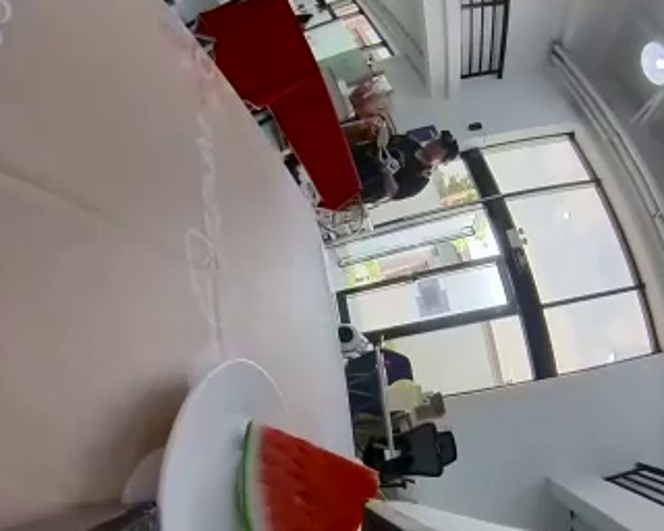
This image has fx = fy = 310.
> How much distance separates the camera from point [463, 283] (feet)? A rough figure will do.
Around 14 ft
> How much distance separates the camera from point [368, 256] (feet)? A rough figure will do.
Around 15 ft
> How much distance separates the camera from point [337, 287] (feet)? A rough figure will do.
Around 15 ft
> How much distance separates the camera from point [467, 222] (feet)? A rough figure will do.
Around 15 ft
